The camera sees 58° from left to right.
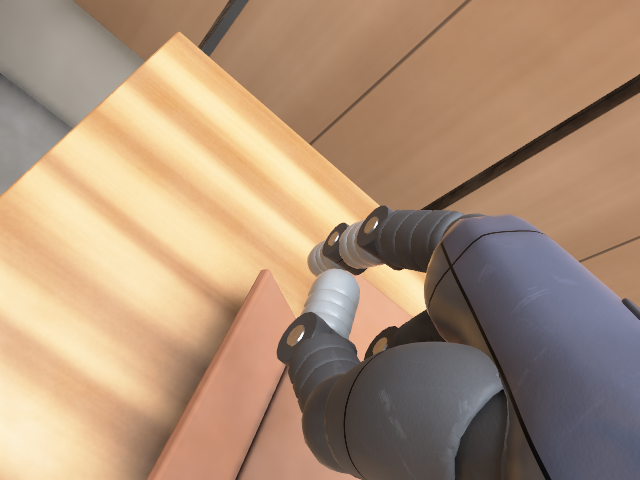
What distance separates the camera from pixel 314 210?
37.5 centimetres

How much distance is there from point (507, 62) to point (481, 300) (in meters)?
0.673

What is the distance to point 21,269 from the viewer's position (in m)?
0.253

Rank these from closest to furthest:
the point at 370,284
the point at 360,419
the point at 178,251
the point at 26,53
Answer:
the point at 360,419
the point at 178,251
the point at 370,284
the point at 26,53

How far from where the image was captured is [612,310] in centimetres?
9.8

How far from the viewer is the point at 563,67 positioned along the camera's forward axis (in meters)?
0.692

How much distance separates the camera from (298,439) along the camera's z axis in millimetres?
289

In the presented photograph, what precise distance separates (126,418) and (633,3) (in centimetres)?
65.1

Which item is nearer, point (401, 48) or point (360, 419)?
point (360, 419)

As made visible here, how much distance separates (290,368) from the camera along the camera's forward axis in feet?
0.514

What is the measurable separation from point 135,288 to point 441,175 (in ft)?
2.151

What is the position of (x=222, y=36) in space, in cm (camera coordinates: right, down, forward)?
(-15.3, -31.8, 90.0)

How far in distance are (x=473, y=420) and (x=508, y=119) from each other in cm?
73.2

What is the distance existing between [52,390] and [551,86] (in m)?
0.668

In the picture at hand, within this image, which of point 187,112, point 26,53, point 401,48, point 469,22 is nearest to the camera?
point 187,112

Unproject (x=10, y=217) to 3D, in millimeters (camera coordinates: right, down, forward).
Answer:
(-140, -10, 260)

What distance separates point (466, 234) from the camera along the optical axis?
13.0cm

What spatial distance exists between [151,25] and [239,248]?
64.7 cm

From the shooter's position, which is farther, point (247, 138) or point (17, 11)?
point (17, 11)

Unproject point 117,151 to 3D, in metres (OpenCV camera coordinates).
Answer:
(-0.108, -0.047, 0.306)

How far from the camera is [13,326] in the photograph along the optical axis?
0.242 m

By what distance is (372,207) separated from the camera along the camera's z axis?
0.410 metres
